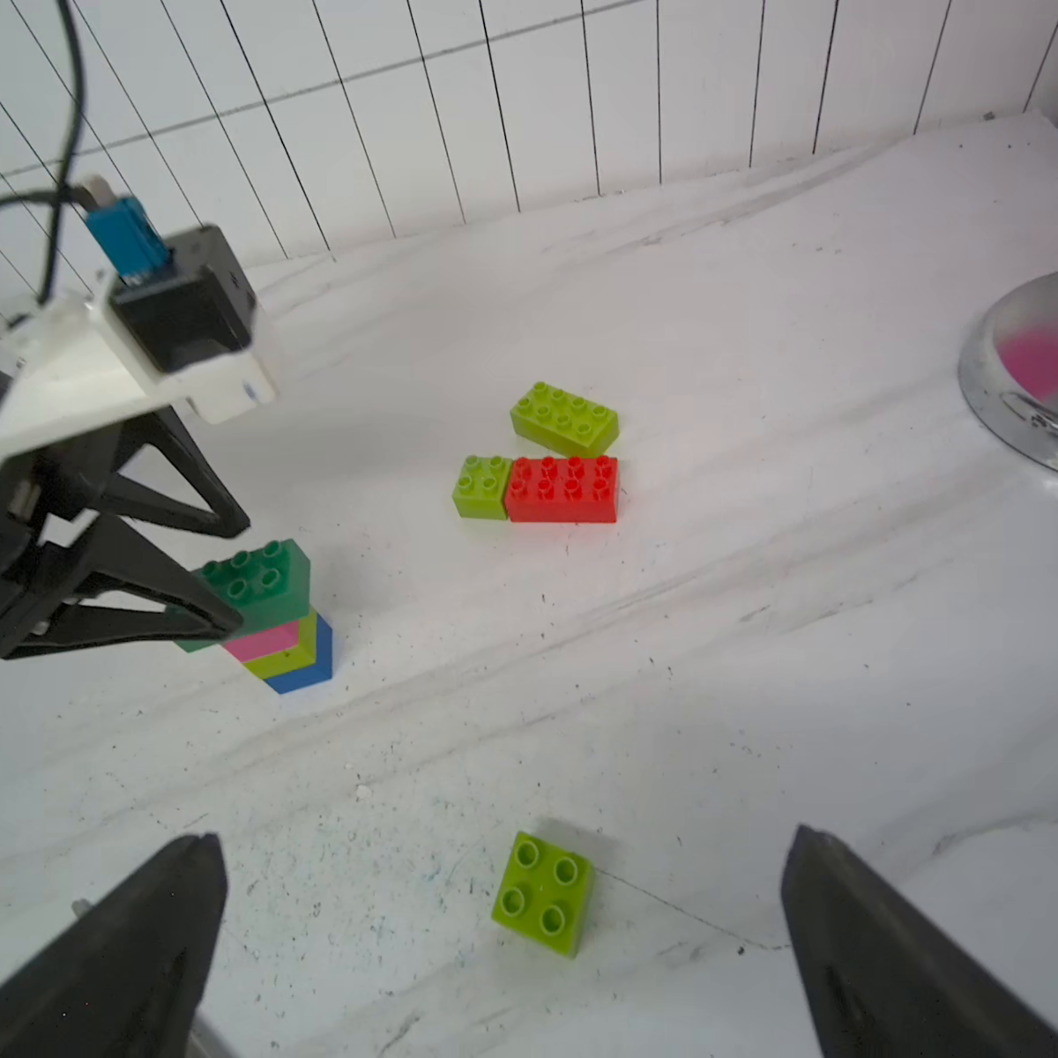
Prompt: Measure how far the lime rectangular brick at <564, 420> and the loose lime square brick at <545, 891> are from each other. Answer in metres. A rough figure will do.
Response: 0.25 m

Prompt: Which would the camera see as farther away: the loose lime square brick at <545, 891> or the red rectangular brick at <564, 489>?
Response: The farther one is the red rectangular brick.

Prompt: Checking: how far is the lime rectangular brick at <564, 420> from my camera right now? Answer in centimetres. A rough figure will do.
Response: Around 38 cm.

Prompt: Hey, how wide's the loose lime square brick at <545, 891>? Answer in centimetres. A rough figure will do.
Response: Just about 3 cm.

